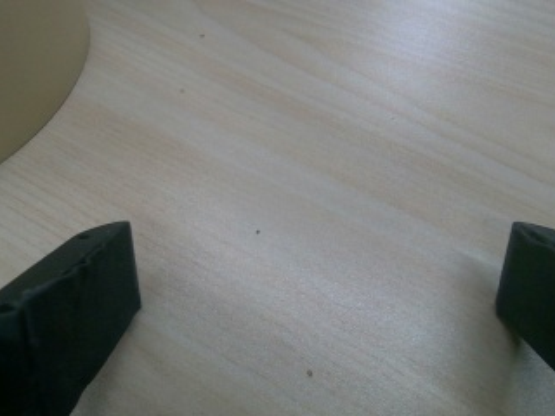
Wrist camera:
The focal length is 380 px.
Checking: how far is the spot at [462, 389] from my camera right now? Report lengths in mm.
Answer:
90 mm
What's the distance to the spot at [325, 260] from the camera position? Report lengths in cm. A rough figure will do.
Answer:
10 cm
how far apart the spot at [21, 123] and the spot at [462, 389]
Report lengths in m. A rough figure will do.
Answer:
0.15 m
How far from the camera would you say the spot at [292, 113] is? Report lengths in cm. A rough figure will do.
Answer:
13 cm
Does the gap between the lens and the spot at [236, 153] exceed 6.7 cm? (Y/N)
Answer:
Y
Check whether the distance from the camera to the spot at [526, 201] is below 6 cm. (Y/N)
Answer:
N
